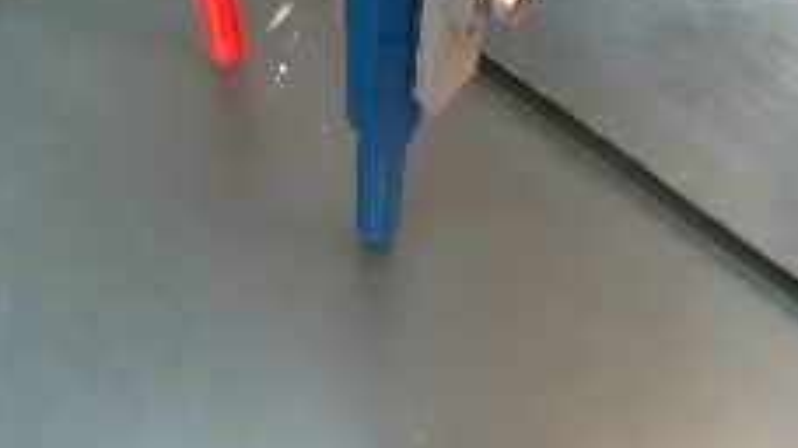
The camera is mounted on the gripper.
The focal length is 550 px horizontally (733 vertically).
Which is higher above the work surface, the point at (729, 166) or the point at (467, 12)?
the point at (467, 12)
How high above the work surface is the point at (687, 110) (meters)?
0.025 meters
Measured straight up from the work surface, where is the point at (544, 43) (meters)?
0.020 meters
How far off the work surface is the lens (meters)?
0.172 meters
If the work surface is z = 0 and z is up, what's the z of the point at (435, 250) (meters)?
0.000 meters
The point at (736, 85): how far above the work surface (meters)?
0.034 meters
